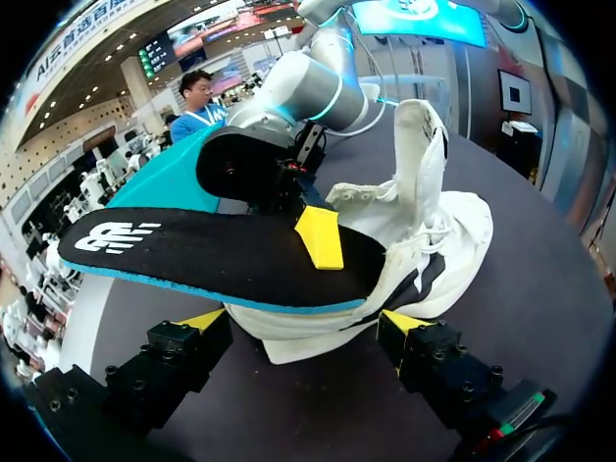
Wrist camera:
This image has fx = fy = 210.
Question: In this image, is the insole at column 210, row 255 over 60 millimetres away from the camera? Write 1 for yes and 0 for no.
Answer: 1

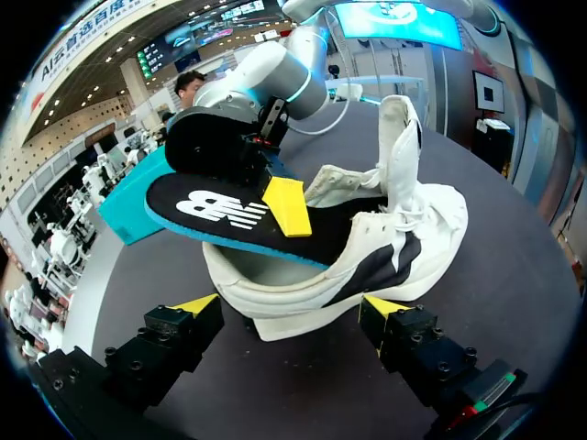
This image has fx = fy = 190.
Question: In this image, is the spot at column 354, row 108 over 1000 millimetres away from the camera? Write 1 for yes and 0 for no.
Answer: 0

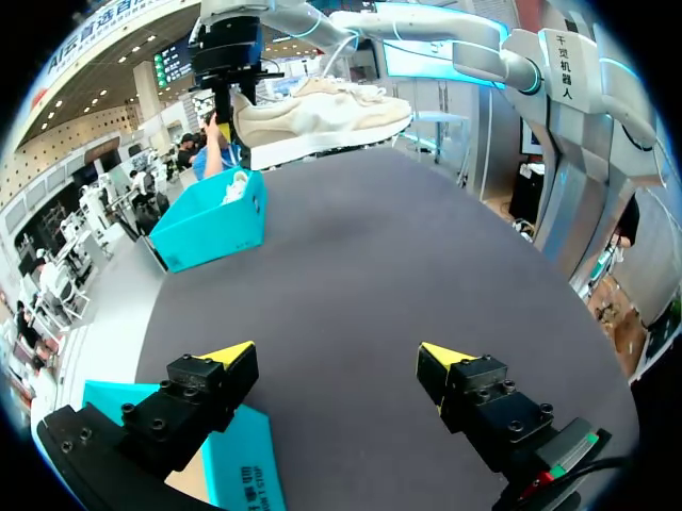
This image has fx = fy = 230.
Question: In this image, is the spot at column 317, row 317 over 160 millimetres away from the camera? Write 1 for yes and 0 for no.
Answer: 1

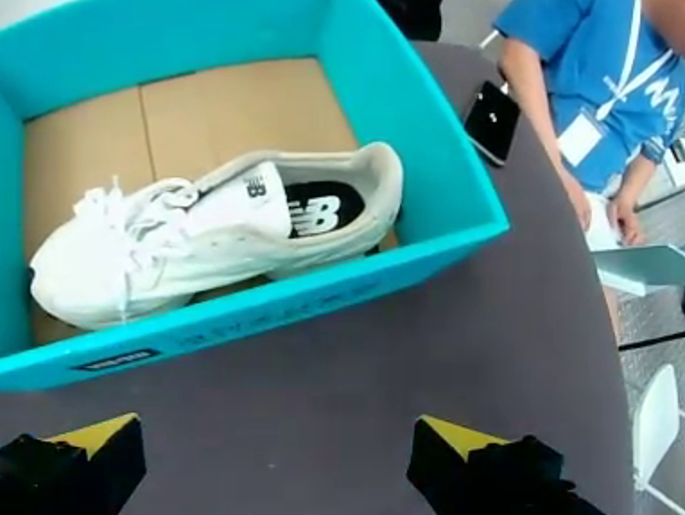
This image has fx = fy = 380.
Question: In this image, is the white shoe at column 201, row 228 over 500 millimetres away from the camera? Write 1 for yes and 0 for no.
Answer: 0

